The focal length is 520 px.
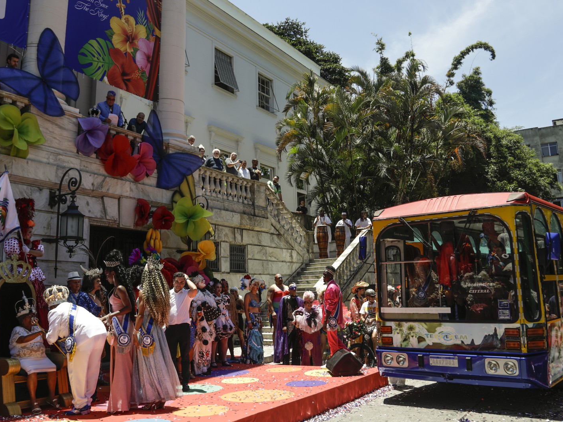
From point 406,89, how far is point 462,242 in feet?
56.5

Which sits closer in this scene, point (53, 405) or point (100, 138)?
point (53, 405)

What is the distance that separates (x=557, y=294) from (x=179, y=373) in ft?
20.0

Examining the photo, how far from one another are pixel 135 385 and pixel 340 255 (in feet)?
45.7

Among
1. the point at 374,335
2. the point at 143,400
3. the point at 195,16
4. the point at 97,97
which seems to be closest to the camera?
the point at 143,400

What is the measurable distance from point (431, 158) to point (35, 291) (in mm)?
19380

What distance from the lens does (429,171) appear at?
23.9 m

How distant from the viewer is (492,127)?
36.0 m

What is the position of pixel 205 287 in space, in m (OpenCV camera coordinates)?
(-1.59, 1.61, 10.83)

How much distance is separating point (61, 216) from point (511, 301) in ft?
25.9

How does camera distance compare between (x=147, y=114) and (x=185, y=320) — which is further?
(x=147, y=114)

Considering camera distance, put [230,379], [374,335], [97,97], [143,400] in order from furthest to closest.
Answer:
[97,97], [374,335], [230,379], [143,400]

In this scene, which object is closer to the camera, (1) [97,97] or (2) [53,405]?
(2) [53,405]

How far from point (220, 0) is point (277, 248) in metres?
12.1

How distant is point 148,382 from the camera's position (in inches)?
263

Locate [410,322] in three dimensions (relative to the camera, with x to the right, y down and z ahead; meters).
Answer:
(1.97, 1.71, 7.98)

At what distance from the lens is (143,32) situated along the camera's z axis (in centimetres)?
1366

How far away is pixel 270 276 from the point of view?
17.9 meters

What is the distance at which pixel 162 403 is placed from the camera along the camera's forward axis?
670cm

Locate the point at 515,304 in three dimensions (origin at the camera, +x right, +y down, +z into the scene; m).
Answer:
(3.18, 1.27, 7.10)

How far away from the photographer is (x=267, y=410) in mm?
6280

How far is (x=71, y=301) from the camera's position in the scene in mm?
8555

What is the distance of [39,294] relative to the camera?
8.06 metres
